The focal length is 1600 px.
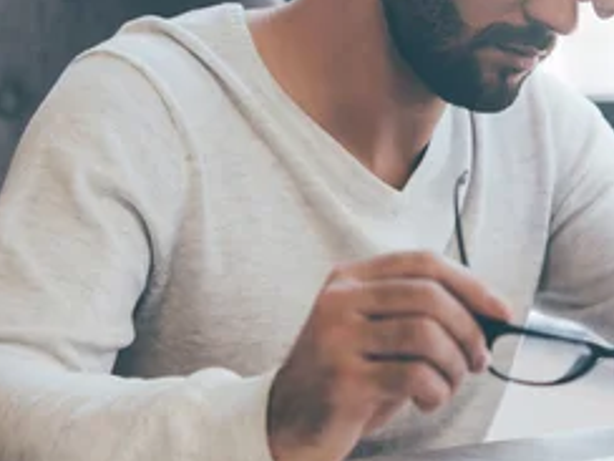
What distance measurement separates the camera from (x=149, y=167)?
1.29 m

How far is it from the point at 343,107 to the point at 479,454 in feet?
1.48

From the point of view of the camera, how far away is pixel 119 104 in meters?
1.30

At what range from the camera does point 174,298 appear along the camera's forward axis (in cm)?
135

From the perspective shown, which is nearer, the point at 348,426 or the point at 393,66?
the point at 348,426

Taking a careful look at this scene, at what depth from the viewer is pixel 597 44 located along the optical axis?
2076 millimetres

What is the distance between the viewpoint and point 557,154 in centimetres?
161

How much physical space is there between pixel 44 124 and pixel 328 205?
0.25m

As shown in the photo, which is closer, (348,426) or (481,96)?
(348,426)

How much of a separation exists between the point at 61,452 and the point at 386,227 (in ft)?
1.75

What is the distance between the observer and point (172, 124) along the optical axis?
1.33m

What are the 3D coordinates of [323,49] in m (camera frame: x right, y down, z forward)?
(0.02, -0.17, 1.48)

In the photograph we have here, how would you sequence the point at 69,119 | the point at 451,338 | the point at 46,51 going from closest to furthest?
1. the point at 451,338
2. the point at 69,119
3. the point at 46,51

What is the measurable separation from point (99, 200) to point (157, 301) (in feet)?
0.49

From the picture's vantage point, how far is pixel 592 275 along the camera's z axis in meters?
1.61

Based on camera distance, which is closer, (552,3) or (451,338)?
(451,338)

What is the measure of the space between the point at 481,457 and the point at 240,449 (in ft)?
0.93

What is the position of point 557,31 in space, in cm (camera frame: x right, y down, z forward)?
(22, -18, 140)

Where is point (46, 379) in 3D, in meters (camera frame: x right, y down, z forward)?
(-0.16, 0.09, 1.02)

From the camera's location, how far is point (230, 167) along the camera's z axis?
136 centimetres

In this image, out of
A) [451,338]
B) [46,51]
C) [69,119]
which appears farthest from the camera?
[46,51]

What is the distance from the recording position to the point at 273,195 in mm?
1375

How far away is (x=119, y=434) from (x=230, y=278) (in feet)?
1.42
